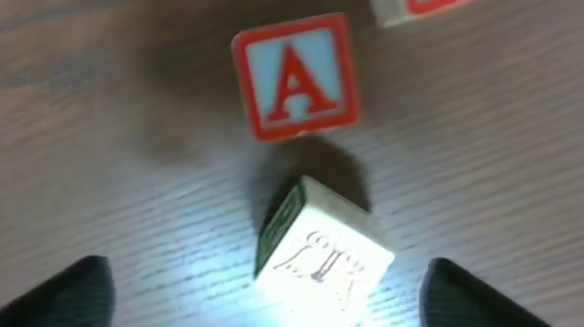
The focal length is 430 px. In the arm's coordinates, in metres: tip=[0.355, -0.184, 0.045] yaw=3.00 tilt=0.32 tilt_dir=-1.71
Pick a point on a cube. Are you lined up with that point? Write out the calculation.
Cube: pixel (326, 258)
Where the gripper would land: (261, 203)
Gap right in the image ≈ 0.019 m
Gap up in the image ≈ -0.006 m
Image right, in the arm's axes = (cos(yaw), sin(yaw)) = (cos(3.00), sin(3.00)) = (-0.990, 0.141)
Image up, in the arm's axes = (-sin(yaw), cos(yaw)) = (-0.141, -0.990)
Move = gap right × image right + gap up × image up = 0.019 × (-0.990, 0.141) + (-0.006) × (-0.141, -0.990) = (-0.018, 0.009) m
New position = tip + move = (0.355, -0.184) + (-0.018, 0.009) = (0.337, -0.175) m
Length of the move = √((-0.018)² + 0.009²) = 0.02012 m
Lined up (within 0.02 m)? 0.02012 ≥ 0.02, so no
